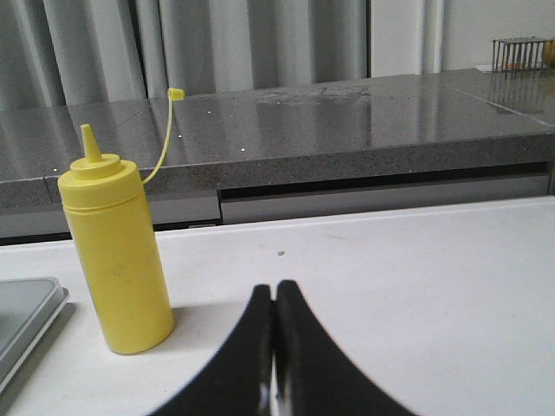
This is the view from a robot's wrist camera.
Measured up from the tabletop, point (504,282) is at 0 cm.
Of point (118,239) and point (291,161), point (118,239) is higher.
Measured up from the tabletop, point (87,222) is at 14 cm.
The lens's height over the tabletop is 27 cm.
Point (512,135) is 9 cm above the tabletop.
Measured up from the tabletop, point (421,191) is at 2 cm.
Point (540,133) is 9 cm above the tabletop.
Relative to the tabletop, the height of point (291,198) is 3 cm.
